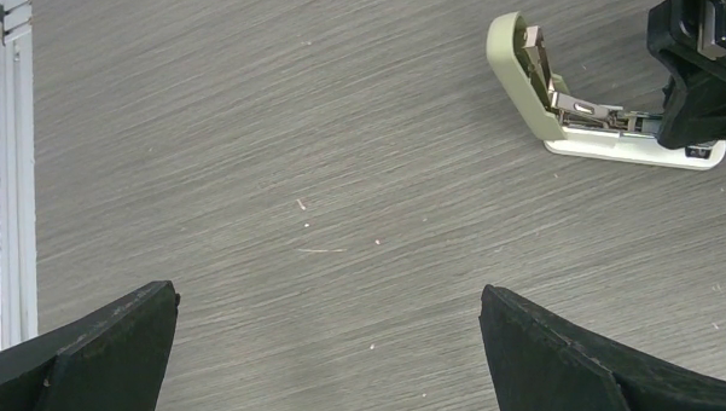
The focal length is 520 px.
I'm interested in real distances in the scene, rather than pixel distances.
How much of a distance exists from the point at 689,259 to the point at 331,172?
0.792 feet

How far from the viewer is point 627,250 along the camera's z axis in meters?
0.33

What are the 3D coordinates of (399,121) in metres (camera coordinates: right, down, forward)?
(0.027, -0.063, 0.401)

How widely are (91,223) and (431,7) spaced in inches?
13.22

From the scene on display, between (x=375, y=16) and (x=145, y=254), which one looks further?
(x=375, y=16)

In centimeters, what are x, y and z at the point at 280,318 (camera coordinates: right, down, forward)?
(-5.9, 8.1, 36.7)

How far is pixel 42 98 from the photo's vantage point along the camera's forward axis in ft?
1.63

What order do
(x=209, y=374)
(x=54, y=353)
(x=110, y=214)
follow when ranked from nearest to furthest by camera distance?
(x=54, y=353) < (x=209, y=374) < (x=110, y=214)

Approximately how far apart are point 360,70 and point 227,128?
0.12m

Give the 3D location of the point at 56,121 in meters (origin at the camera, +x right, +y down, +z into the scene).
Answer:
(-0.292, -0.080, 0.483)

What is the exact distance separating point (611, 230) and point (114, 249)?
1.226ft

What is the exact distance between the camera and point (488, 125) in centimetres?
38.3

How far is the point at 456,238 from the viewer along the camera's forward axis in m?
0.36

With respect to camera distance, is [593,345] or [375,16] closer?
[593,345]

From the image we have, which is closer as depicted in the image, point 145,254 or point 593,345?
point 593,345

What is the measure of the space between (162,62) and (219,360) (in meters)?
0.28

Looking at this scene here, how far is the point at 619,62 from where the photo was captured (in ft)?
1.24

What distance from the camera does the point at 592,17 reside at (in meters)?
0.40

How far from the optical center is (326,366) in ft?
1.14

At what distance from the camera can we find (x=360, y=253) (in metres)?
0.37

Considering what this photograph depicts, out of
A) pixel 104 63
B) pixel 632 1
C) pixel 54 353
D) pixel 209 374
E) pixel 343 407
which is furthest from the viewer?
pixel 104 63

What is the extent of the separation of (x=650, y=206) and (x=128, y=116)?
1.383ft

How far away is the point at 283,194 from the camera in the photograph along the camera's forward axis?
402 millimetres
